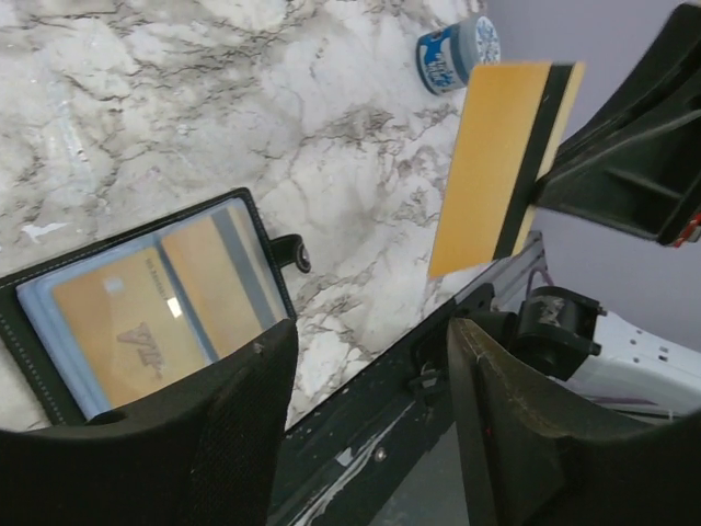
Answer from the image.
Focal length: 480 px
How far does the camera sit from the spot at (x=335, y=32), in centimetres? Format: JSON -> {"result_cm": 40.7}
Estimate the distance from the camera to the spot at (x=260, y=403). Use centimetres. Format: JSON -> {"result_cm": 10.0}
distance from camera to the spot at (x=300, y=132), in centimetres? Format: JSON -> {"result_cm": 37.0}
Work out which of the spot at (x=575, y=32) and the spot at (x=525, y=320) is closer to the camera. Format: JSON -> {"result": "spot at (x=525, y=320)"}
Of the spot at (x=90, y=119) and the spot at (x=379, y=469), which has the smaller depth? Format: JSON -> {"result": "spot at (x=90, y=119)"}
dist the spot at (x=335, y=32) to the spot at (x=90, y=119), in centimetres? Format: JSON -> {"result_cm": 22.8}
